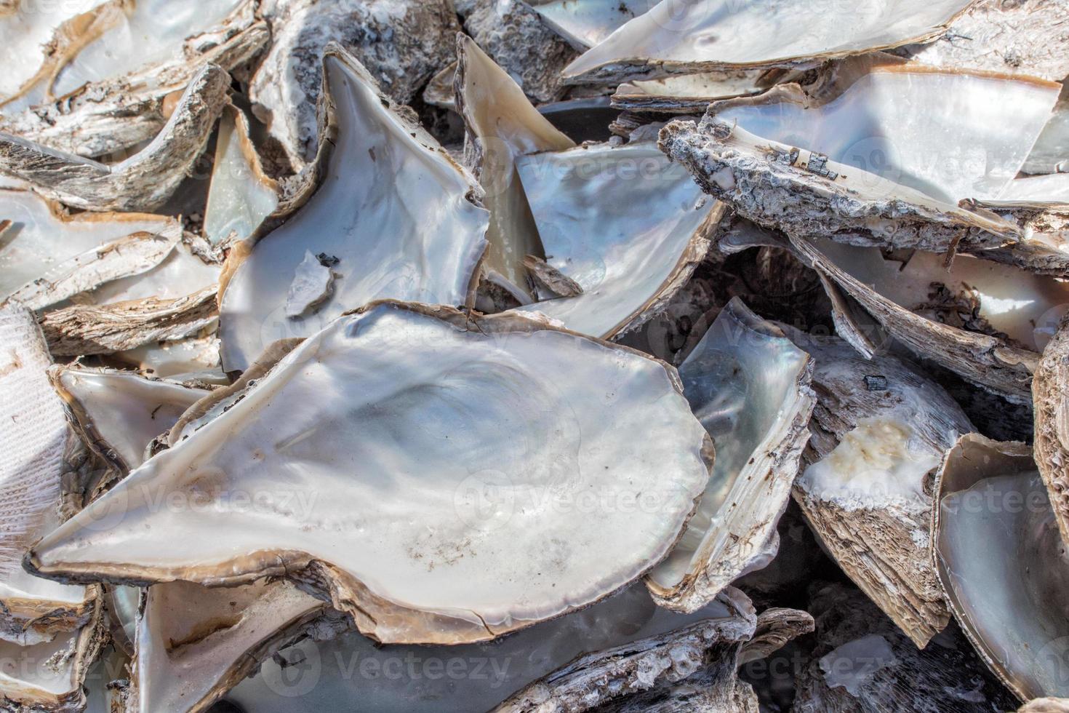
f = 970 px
The triangular shell shard at pixel (389, 463) has a width of 77 millimetres.
The physical length of the triangular shell shard at pixel (389, 463) comes to roughly 155 millimetres.
The camera is separated from the triangular shell shard at pixel (389, 463) by 231 millimetres.
